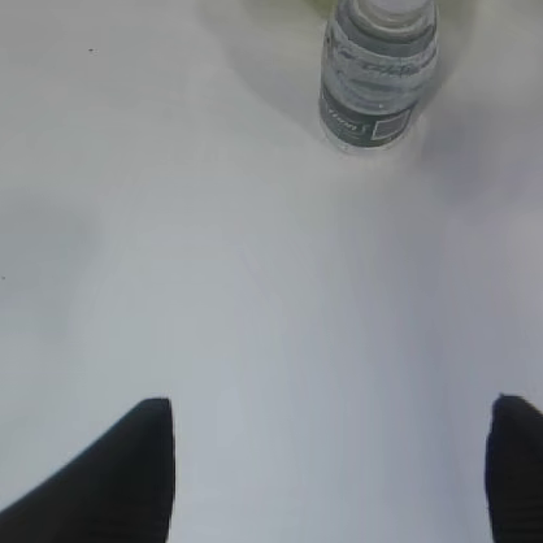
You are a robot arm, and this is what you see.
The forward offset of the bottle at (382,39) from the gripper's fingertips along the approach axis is 21.2 centimeters.
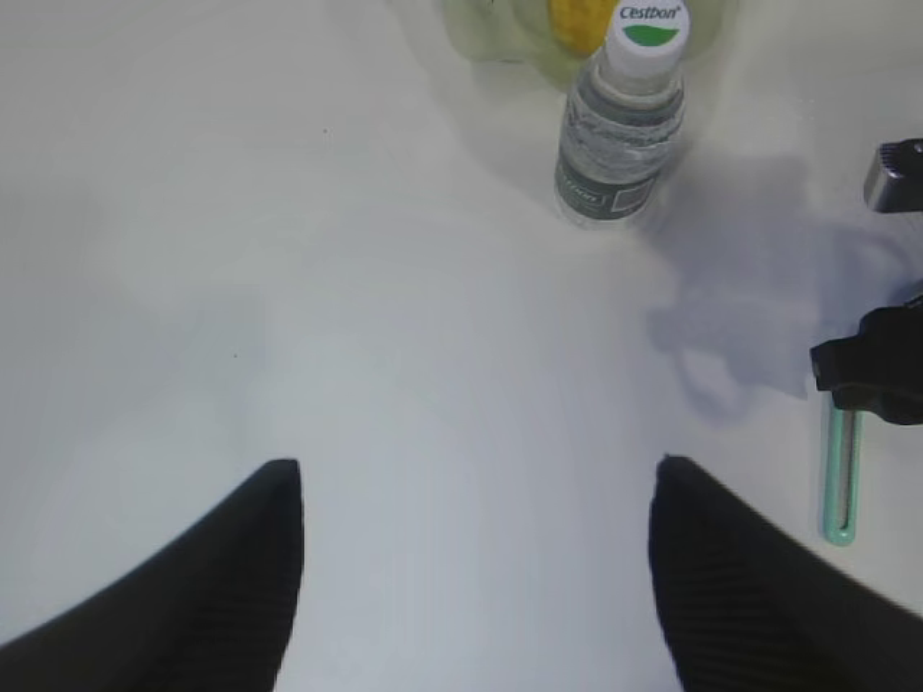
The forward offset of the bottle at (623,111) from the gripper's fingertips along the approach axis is 23.8 centimeters.
